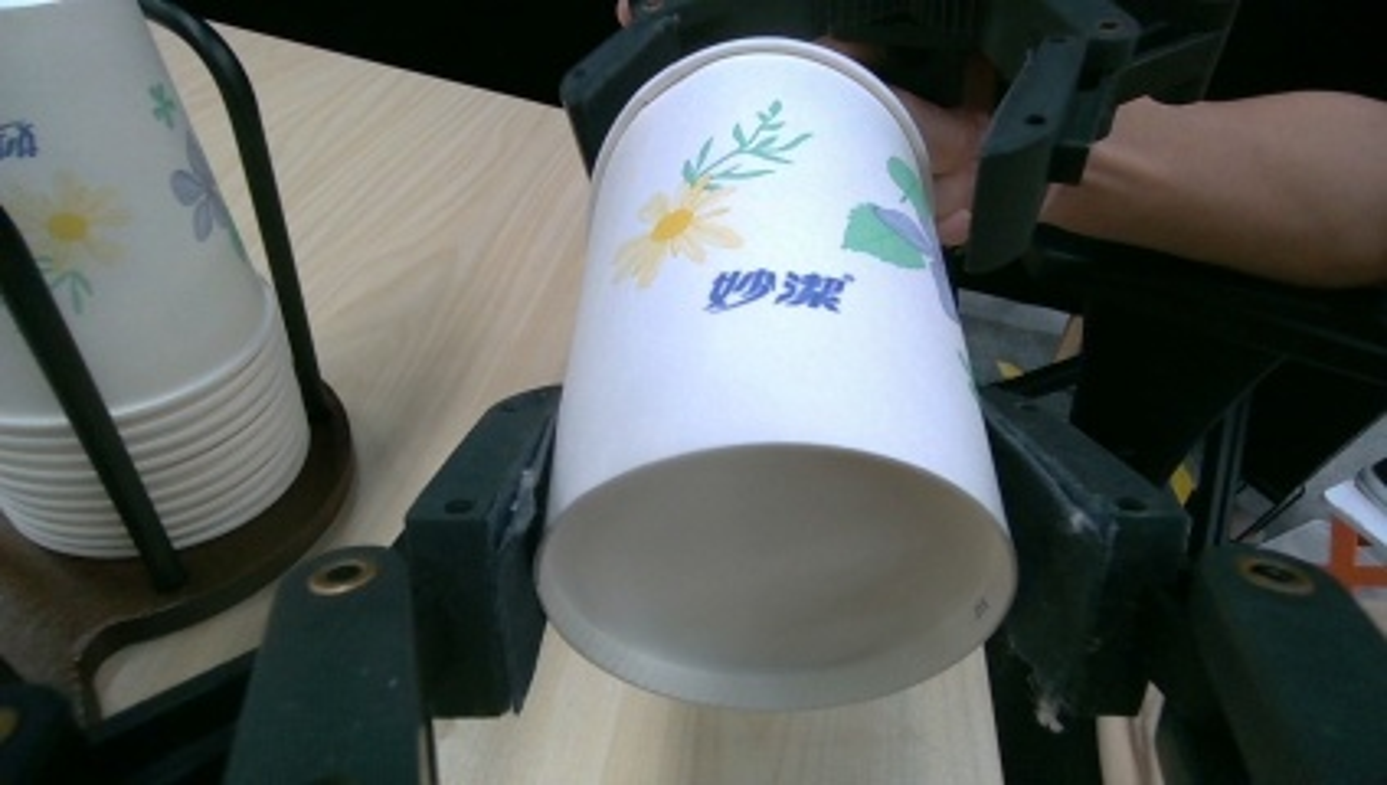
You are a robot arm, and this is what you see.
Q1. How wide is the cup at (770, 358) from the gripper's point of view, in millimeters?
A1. 49 mm

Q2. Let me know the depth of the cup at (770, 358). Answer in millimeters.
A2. 69 mm

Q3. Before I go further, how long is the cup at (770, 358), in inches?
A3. 3.5 in

